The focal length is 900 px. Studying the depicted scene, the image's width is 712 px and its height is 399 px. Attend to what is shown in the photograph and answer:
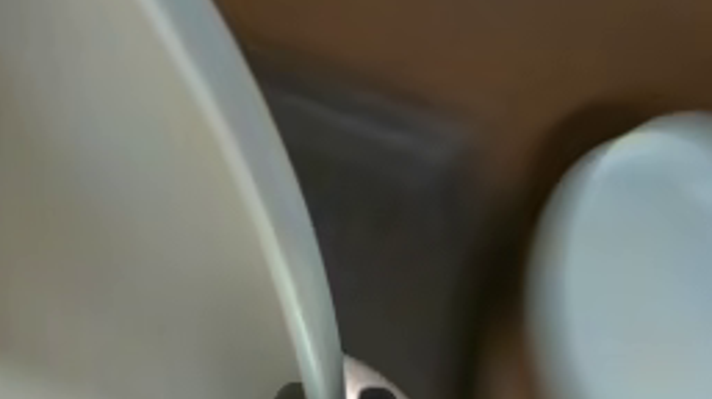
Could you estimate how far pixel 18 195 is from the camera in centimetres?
11.4

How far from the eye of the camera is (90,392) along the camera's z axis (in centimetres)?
12.3

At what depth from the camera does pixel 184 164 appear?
0.342 feet

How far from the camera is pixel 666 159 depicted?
19.12 inches

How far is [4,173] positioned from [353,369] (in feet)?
0.94

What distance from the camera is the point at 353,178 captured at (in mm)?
406

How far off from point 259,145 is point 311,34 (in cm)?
31.7

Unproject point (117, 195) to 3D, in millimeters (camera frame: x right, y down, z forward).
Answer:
(-29, -1, 109)

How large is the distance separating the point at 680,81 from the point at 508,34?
0.12 metres

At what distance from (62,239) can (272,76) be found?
28.5 cm

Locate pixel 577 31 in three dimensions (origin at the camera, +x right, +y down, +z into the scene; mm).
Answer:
(119, -90, 479)

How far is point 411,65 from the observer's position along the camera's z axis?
0.43 meters

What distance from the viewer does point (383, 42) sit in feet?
1.39

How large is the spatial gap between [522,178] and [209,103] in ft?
1.19

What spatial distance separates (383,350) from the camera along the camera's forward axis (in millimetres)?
400

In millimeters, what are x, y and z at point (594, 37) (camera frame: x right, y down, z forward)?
(129, -88, 484)

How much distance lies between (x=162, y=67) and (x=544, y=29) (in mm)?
395

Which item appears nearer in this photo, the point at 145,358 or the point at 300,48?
the point at 145,358

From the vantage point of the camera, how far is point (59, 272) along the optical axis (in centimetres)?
11.7
